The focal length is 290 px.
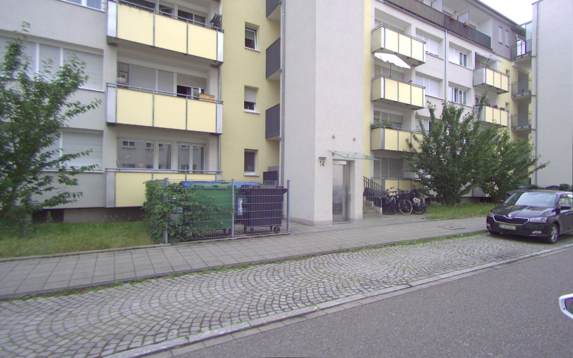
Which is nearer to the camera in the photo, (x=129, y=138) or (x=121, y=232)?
(x=121, y=232)

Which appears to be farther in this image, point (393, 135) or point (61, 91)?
point (393, 135)

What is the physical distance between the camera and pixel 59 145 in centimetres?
1004

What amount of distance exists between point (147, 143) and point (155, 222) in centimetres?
602

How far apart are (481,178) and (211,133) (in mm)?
17522

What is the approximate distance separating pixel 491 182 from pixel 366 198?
11.9 metres

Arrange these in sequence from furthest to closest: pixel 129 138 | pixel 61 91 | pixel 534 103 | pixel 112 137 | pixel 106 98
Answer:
pixel 534 103, pixel 129 138, pixel 112 137, pixel 106 98, pixel 61 91

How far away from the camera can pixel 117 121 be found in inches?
393

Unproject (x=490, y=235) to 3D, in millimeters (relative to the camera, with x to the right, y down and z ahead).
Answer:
(6316, 1633, 9192)

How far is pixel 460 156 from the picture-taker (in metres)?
17.3

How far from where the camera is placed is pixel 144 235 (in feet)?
24.4

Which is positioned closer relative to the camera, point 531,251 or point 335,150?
point 531,251

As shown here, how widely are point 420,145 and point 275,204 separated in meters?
11.1

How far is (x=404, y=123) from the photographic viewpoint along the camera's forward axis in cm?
1948

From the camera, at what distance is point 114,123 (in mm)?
9954

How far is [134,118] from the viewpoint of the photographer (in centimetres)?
1025

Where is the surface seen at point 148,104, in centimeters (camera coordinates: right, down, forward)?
(-502, -263, 1050)

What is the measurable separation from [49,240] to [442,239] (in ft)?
33.1

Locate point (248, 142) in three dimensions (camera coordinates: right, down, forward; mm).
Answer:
(-1822, -1682, 13315)

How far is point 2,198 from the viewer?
6.84m

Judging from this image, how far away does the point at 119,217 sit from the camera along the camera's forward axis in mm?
10863

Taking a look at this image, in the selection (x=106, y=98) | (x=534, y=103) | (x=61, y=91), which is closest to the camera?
(x=61, y=91)

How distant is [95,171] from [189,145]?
3623 mm
